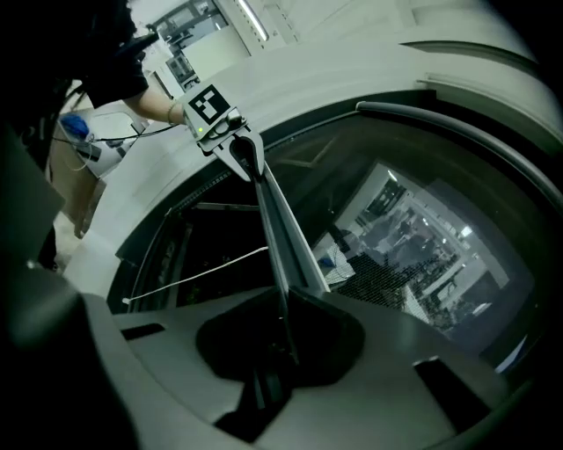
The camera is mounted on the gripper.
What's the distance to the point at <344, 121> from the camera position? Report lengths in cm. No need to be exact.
approx. 33 cm
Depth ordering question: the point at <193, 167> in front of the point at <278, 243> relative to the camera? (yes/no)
no
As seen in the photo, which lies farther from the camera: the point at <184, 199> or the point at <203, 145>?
the point at <184, 199>
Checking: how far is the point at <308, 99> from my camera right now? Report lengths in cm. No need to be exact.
approx. 35 cm
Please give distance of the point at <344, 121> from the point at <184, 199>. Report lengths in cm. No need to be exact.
approx. 59 cm
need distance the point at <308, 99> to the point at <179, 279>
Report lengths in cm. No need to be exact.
approx. 73 cm
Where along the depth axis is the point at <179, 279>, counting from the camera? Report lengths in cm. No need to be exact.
approx. 35 cm
